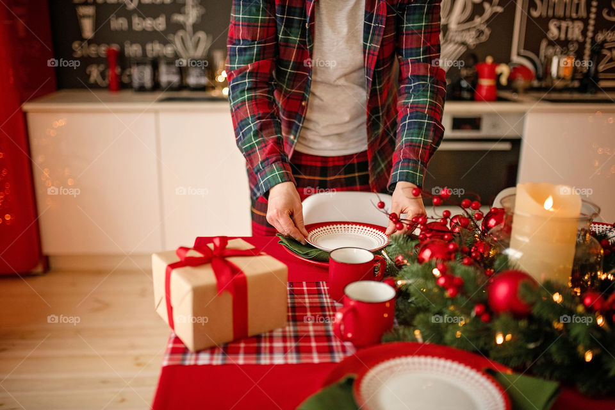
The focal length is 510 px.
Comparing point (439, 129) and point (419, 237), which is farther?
point (439, 129)

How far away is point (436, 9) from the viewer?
1.29 meters

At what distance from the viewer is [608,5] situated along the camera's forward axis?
275 centimetres

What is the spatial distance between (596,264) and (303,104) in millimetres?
821

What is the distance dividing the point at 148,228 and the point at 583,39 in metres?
2.54

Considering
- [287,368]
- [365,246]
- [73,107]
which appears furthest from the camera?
[73,107]

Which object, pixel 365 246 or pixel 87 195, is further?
pixel 87 195

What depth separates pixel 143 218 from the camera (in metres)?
2.52

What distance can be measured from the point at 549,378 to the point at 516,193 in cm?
25

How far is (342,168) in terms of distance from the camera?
1.43 m

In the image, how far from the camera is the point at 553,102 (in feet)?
8.00

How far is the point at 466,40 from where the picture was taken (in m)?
2.78

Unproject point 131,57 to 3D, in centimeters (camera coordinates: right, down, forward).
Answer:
(-96, -81, 278)

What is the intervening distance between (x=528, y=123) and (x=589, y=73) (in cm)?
62

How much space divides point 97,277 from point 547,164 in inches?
89.9

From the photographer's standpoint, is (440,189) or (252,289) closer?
(252,289)

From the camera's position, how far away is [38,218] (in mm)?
2492

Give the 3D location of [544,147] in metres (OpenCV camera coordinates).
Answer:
(1.14, -0.28, 2.46)

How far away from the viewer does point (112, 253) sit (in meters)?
2.57

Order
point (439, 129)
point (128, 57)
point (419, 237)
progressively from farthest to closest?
point (128, 57) → point (439, 129) → point (419, 237)

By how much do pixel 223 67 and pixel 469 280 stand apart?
2.29 metres

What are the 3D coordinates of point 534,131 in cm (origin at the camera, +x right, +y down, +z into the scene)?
(108, -35, 243)

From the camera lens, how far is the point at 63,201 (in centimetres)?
247
